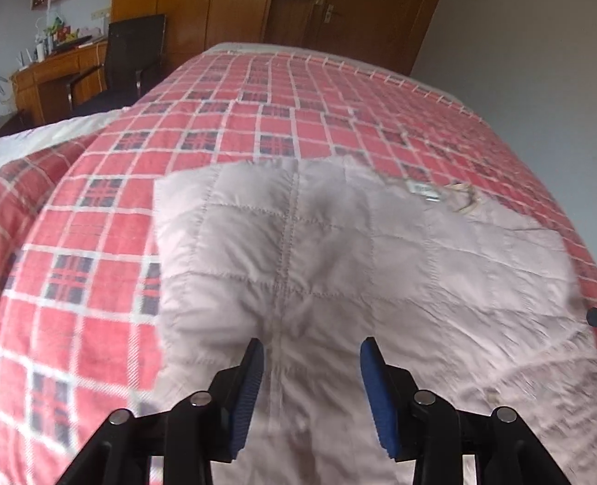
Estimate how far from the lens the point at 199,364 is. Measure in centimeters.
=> 13.2cm.
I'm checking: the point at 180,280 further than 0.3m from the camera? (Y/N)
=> N.
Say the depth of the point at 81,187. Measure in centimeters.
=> 23.8cm.
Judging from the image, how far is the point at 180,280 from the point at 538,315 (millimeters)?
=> 284mm.
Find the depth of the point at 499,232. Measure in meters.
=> 0.245m.
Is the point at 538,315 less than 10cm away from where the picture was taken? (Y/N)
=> N.
